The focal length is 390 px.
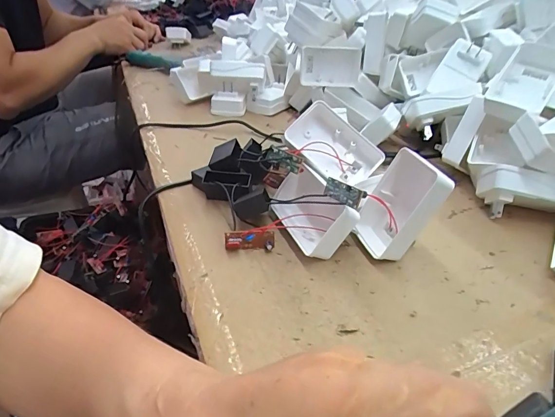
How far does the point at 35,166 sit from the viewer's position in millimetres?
921

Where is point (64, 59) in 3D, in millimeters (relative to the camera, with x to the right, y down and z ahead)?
(-464, -324, 839)

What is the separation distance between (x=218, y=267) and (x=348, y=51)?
16.46 inches

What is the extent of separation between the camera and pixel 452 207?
0.416 metres

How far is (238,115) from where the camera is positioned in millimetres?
631

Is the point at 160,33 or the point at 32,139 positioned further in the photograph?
the point at 160,33

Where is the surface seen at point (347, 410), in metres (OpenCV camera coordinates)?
(0.019, 0.054, 0.103)

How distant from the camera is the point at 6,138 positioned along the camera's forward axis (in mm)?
878

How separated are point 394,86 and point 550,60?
0.211 meters

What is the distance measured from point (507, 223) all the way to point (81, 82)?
46.21 inches

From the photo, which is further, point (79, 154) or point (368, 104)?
point (79, 154)

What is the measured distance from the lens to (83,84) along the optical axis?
45.19 inches

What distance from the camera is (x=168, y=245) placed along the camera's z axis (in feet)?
1.186

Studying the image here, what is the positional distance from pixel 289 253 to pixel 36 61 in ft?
2.449

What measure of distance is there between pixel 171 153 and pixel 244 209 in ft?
0.750

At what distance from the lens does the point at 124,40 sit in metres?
0.920

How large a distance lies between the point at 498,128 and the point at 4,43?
859 millimetres

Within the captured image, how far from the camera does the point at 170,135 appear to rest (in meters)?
0.568

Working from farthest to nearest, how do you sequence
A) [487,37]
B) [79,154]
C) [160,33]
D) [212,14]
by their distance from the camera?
[212,14]
[160,33]
[79,154]
[487,37]

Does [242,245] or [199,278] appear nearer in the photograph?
[199,278]

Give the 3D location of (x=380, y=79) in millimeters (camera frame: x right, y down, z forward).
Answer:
(166, -208, 622)

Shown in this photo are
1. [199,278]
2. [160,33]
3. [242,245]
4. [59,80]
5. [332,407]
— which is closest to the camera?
[332,407]

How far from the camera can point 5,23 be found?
75.9cm
